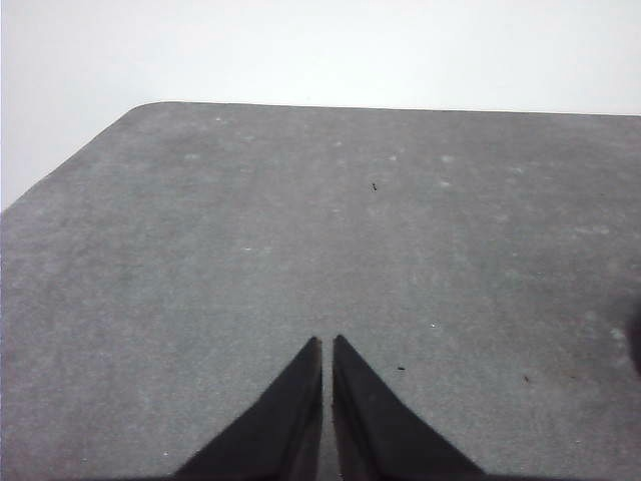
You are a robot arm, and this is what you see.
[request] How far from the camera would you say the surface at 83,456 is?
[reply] 0.222 meters
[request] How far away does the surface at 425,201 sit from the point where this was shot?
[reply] 0.454 meters
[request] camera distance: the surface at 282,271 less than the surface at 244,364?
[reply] no
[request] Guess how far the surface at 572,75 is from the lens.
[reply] 0.681 meters
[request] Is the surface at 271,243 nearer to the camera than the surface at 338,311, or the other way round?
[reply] the surface at 338,311
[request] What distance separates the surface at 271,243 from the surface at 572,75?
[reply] 0.564 meters
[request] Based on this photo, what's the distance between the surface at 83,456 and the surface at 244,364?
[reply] 0.091 meters
